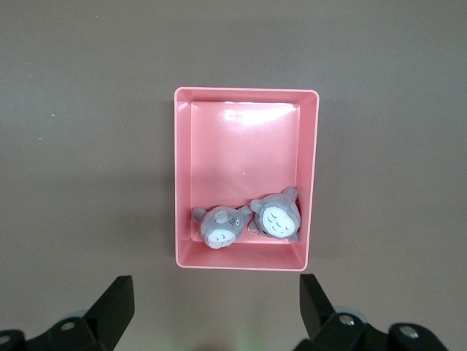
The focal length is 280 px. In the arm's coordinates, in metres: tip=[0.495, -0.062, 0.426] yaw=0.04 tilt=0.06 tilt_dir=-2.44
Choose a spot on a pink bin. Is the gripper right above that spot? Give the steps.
Pink bin: at (245, 142)
Going straight down, the gripper lands at: (237, 174)
Gap right in the image ~ 0.019 m
Gap up in the image ~ 0.065 m
Image right, in the arm's axes = (cos(yaw), sin(yaw)) = (cos(0.04), sin(0.04)) = (0.999, 0.040)
Image up, in the arm's axes = (-sin(yaw), cos(yaw)) = (-0.040, 0.999)
Move = gap right * image right + gap up * image up = 0.019 * (0.999, 0.040) + 0.065 * (-0.040, 0.999) = (0.016, 0.066) m
New position = tip + move = (0.495, -0.062) + (0.016, 0.066) = (0.511, 0.004) m
Distance to move = sqrt(0.016**2 + 0.066**2) = 0.068 m
Lined up (within 0.02 m)? 0.068 >= 0.02, so no
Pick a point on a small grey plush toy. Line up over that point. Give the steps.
Small grey plush toy: at (278, 221)
Going straight down, the gripper lands at: (237, 174)
Gap right in the image ~ 0.078 m
Gap up in the image ~ -0.079 m
Image right, in the arm's axes = (cos(yaw), sin(yaw)) = (cos(0.04), sin(0.04)) = (0.999, 0.040)
Image up, in the arm's axes = (-sin(yaw), cos(yaw)) = (-0.040, 0.999)
Move = gap right * image right + gap up * image up = 0.078 * (0.999, 0.040) + (-0.079) * (-0.040, 0.999) = (0.081, -0.076) m
New position = tip + move = (0.495, -0.062) + (0.081, -0.076) = (0.576, -0.138) m
Distance to move = sqrt(0.081**2 + (-0.076)**2) = 0.111 m
Lined up before the move (within 0.02 m)? 0.111 >= 0.02, so no
